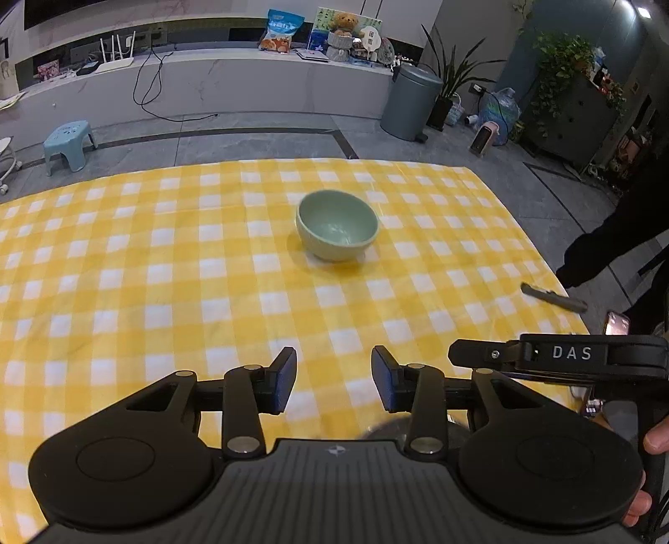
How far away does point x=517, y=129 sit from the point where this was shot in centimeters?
205.9 centimeters

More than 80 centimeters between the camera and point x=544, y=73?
yes

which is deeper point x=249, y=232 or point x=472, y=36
point x=472, y=36

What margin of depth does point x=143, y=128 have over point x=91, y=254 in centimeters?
83.8 centimeters

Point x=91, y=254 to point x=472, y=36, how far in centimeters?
216.7 centimeters

